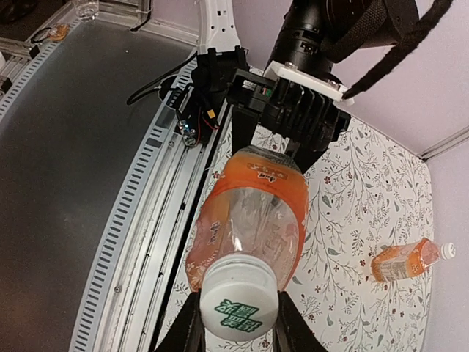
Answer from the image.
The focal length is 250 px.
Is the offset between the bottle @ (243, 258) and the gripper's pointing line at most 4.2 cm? yes
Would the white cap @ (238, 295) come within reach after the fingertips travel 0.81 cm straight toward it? no
